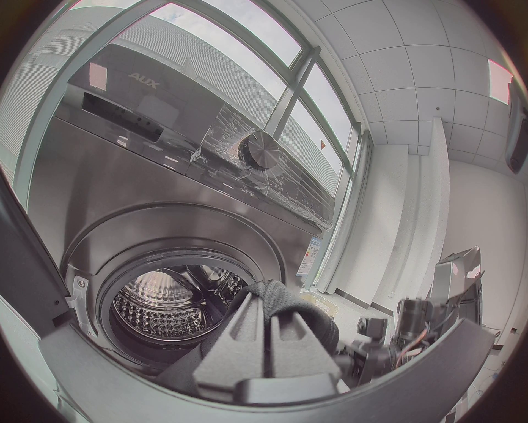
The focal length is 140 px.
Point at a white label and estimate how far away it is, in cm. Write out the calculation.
Location: (314, 246)
Endpoints: (301, 276), (318, 238)
Apparent span = √((318 - 301)² + (276 - 238)²) = 42 px
Real span ≈ 11.3 cm
Distance = focal length · real span / apparent span = 140 · 11.3 / 42 = 37.7 cm
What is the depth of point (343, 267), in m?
2.019
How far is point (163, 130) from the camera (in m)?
0.128
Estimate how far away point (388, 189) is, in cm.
186.9
